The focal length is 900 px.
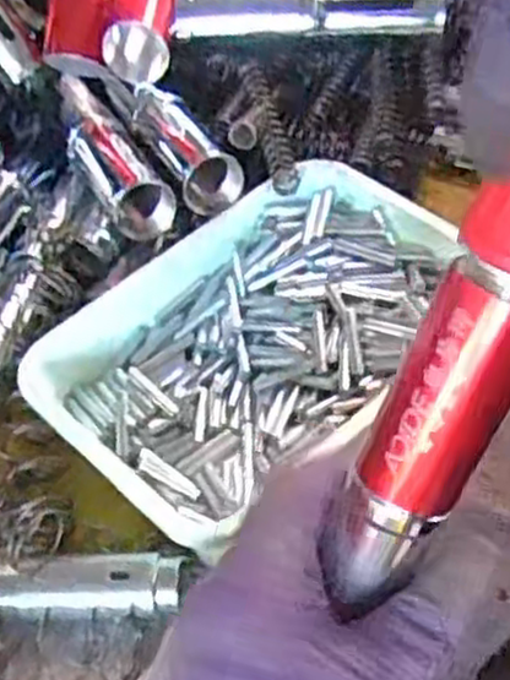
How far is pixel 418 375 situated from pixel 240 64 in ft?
0.916

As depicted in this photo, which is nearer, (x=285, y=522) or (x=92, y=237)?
(x=285, y=522)

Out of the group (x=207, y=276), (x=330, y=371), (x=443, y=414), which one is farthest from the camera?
(x=207, y=276)

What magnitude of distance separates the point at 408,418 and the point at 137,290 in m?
0.201

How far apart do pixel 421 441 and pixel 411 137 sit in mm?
250

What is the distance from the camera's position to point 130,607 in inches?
12.28

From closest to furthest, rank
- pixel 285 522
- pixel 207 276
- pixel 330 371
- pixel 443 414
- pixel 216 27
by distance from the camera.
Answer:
pixel 443 414 → pixel 285 522 → pixel 330 371 → pixel 207 276 → pixel 216 27

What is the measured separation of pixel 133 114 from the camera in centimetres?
44.2

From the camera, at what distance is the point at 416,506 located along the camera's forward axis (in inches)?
8.92

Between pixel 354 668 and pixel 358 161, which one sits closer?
pixel 354 668

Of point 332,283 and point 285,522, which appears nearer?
point 285,522

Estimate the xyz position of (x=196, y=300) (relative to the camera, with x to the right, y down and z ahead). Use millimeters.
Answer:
(-25, -16, 398)

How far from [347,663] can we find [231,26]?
32.1 cm

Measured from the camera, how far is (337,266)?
1.290ft

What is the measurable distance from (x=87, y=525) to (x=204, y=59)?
0.764 feet

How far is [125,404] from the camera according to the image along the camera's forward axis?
0.375 metres

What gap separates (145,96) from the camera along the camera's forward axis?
44.2 centimetres

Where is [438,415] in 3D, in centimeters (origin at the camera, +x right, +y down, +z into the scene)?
(4.5, 1.9, 21.7)

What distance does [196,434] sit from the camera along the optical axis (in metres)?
0.370

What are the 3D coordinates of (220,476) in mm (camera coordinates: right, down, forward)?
(-14, 54, 353)

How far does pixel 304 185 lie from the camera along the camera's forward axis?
16.40 inches

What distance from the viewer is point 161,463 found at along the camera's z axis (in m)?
0.359

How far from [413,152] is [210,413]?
158 mm
